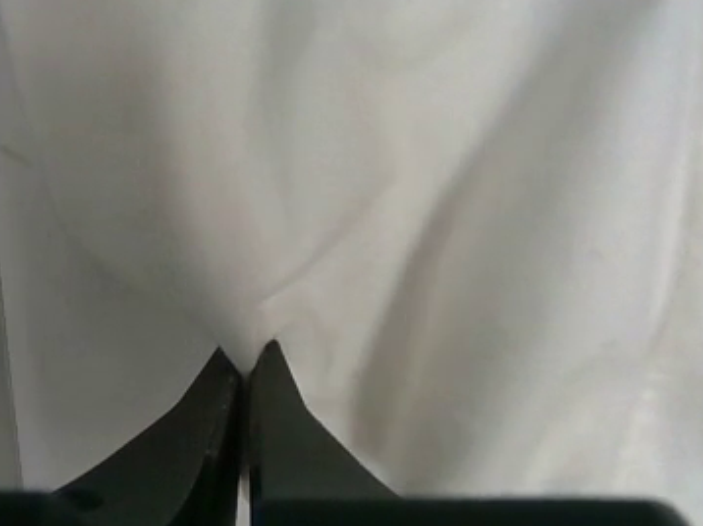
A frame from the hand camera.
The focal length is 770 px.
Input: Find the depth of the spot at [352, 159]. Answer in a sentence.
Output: The spot at [352, 159] lies at roughly 16.0 cm from the camera.
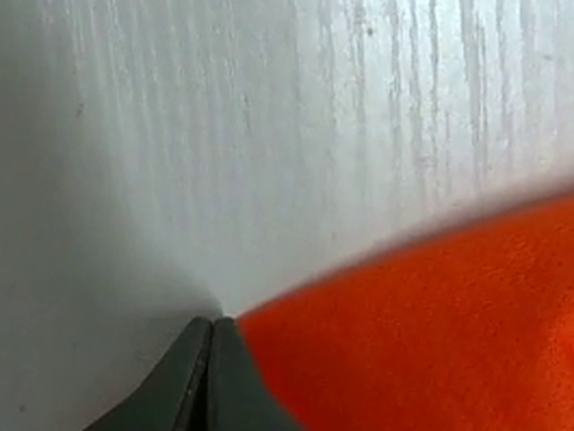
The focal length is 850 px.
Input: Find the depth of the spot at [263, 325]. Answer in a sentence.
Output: The spot at [263, 325] lies at roughly 14.7 cm from the camera.
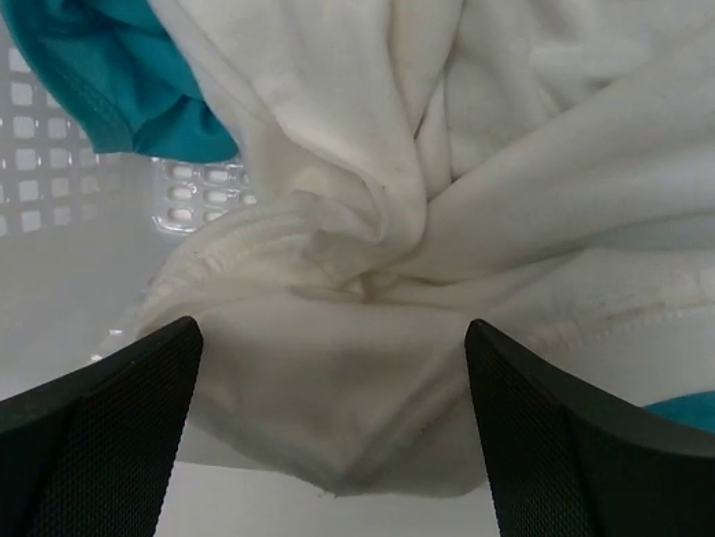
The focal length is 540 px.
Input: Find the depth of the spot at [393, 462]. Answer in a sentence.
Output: The spot at [393, 462] lies at roughly 15.6 cm from the camera.
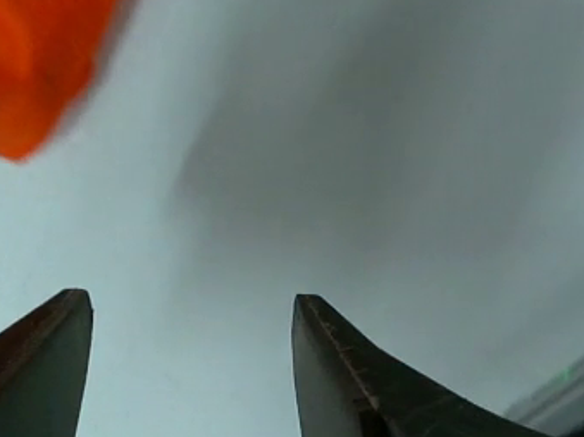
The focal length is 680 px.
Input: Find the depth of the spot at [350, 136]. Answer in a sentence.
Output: The spot at [350, 136] lies at roughly 18.1 cm from the camera.
